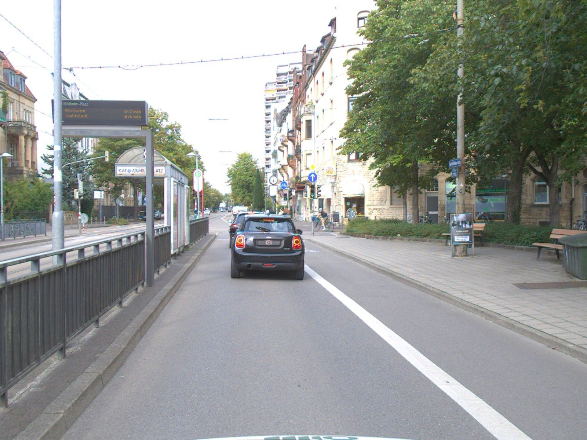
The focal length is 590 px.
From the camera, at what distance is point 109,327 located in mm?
6834

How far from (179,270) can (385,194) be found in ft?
118

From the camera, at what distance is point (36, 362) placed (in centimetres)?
467

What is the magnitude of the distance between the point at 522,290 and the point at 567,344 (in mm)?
3699

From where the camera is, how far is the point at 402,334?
7.70 m

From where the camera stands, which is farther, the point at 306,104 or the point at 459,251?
the point at 306,104

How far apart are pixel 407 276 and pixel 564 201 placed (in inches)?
1175

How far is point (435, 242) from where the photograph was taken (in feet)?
80.3

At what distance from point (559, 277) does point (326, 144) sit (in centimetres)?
4380

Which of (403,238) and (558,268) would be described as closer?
(558,268)

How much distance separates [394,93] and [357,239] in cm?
675

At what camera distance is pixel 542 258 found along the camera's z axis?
53.2 feet

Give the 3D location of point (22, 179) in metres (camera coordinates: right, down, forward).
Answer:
(-27.38, -3.95, 59.20)

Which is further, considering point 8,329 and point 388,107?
point 388,107

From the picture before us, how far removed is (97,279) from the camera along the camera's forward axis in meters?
6.75

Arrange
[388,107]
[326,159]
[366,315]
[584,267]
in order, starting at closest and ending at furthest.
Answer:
[366,315]
[584,267]
[388,107]
[326,159]

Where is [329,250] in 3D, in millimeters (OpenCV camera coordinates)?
(1432, 1171, 23846)

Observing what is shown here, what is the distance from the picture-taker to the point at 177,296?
1039 cm

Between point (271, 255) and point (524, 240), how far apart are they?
10.9 meters

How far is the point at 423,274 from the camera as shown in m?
13.9

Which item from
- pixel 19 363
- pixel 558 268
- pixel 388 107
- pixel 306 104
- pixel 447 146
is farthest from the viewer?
pixel 306 104

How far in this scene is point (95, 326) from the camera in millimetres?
6902

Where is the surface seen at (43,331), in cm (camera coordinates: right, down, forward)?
(-203, 86, 478)
